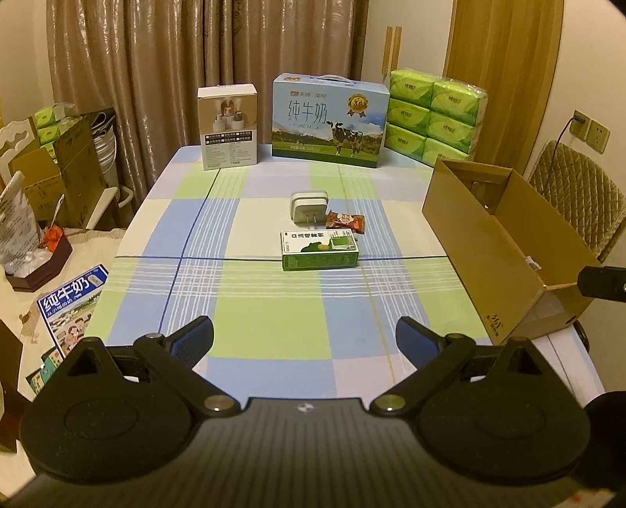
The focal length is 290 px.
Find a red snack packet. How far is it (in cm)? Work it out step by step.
Location: (335, 221)
Edge pixels: (326, 219), (364, 224)
Apparent size = √((364 - 326)² + (224 - 219)²) = 38 px
Actual size ≈ 6.8 cm
Distance = focal length · actual size / apparent size = 290 · 6.8 / 38 = 51.9 cm
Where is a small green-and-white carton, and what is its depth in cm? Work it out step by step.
Location: (313, 249)
Edge pixels: (281, 251), (357, 247)
Apparent size = √((357 - 281)² + (251 - 247)²) = 76 px
Actual size ≈ 11.4 cm
Distance = focal length · actual size / apparent size = 290 · 11.4 / 76 = 43.5 cm
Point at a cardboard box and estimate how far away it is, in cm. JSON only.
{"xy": [488, 219], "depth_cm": 35.4}
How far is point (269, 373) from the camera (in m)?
0.310
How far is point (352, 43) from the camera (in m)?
1.229
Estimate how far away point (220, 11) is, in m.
1.020
